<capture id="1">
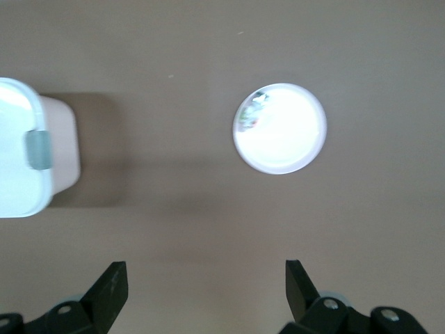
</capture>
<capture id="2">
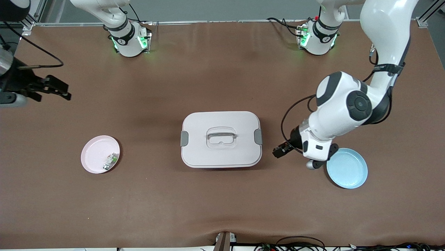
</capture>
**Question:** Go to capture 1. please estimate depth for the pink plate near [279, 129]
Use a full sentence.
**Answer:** Along the camera's viewing axis, the pink plate near [279, 129] is 56.9 cm out.

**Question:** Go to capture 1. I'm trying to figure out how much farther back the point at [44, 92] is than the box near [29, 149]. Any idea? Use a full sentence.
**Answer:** The point at [44, 92] sits deeper in the scene than the box near [29, 149], by 14.3 cm.

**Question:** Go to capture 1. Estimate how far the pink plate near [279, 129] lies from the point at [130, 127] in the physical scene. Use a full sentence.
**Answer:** As the crow flies, the point at [130, 127] to the pink plate near [279, 129] is 32.3 cm.

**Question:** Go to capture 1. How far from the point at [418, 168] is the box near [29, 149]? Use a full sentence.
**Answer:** The real-world distance between the box near [29, 149] and the point at [418, 168] is approximately 74.6 cm.

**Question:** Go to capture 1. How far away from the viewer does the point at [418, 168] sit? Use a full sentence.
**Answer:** The depth of the point at [418, 168] is 56.1 cm.

